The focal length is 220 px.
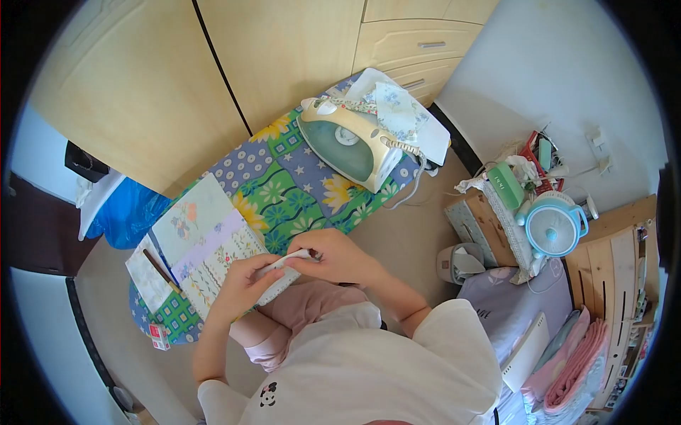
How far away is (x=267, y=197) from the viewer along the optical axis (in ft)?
1.360

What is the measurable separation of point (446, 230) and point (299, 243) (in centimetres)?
86.9

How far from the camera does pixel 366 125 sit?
333 mm

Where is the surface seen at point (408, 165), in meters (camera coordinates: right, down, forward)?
(0.146, -0.113, 0.445)

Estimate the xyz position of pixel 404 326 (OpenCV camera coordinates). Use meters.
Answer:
(0.128, 0.218, 0.385)

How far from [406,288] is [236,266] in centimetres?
27.9

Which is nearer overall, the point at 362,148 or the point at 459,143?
the point at 362,148

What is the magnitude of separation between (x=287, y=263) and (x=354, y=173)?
213 mm

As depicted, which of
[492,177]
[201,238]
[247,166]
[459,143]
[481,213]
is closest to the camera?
[201,238]

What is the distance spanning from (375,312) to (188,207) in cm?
50.5

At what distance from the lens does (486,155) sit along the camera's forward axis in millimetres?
836

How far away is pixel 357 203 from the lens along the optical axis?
42.6cm

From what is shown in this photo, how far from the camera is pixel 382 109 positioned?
1.466ft

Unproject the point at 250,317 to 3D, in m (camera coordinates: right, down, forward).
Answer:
(-0.227, 0.255, 0.479)

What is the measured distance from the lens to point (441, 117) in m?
0.998

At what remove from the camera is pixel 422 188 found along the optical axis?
40.07 inches

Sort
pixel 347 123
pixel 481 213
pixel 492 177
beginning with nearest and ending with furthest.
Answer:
1. pixel 347 123
2. pixel 492 177
3. pixel 481 213

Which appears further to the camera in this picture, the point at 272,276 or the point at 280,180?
the point at 280,180

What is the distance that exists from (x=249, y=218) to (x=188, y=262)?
0.548 ft

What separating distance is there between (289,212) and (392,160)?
0.222 m

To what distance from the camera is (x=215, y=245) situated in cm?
37.7

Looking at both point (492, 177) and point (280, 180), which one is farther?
point (492, 177)

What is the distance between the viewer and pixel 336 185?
433 millimetres
